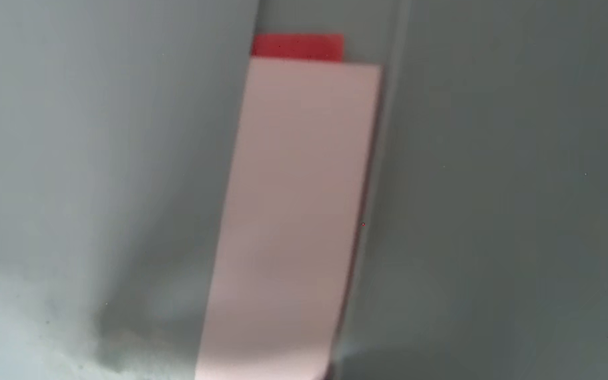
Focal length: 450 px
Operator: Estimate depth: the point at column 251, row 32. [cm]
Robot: I'd estimate 6.7 centimetres.
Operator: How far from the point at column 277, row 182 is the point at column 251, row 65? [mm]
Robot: Straight line: 20 millimetres.
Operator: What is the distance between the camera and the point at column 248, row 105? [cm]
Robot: Close to 7.2 centimetres.
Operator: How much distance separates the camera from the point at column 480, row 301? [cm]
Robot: 8.7 centimetres from the camera.
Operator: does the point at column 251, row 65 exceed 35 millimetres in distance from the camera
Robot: yep
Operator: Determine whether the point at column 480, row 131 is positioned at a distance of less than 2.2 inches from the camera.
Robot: nope
